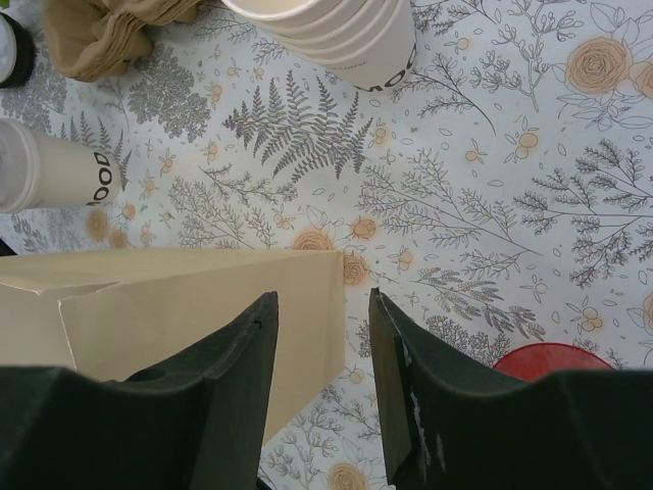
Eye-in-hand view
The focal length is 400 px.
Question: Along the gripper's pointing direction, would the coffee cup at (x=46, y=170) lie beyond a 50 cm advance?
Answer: no

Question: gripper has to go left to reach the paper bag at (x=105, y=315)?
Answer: yes

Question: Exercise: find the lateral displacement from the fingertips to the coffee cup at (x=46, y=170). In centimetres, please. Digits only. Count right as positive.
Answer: -26.9

